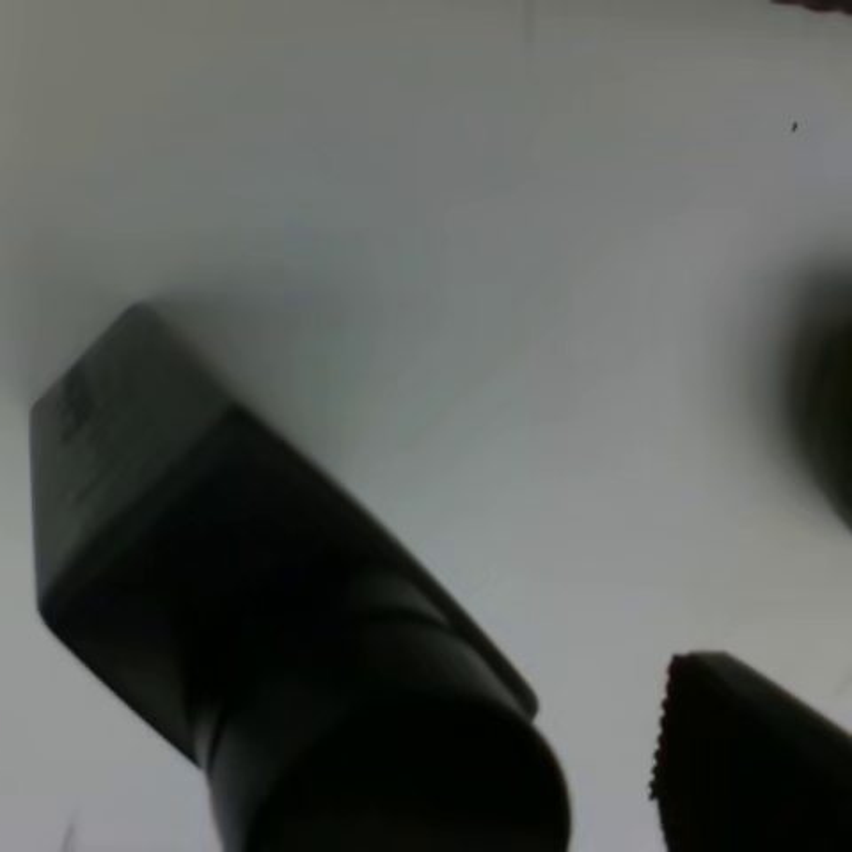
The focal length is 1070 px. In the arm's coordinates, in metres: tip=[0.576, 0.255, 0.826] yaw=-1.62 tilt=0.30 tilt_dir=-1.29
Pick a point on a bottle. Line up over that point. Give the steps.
Bottle: pixel (247, 604)
Going straight down, the gripper lands at: (323, 695)
Error right in the image ≈ -0.006 m
Error up in the image ≈ 0.009 m
Image right, in the arm's axes = (cos(yaw), sin(yaw)) = (cos(-1.62), sin(-1.62)) = (-0.049, -0.999)
Image up, in the arm's axes = (-sin(yaw), cos(yaw)) = (0.999, -0.049)
Move = error right × image right + error up × image up = -0.006 × (-0.049, -0.999) + 0.009 × (0.999, -0.049) = (0.009, 0.006) m
New position = tip + move = (0.576, 0.255) + (0.009, 0.006) = (0.585, 0.261) m
Distance to move = √(0.009² + 0.006²) = 0.011 m
Already lined up (within 0.02 m)? 0.011 < 0.02, so yes
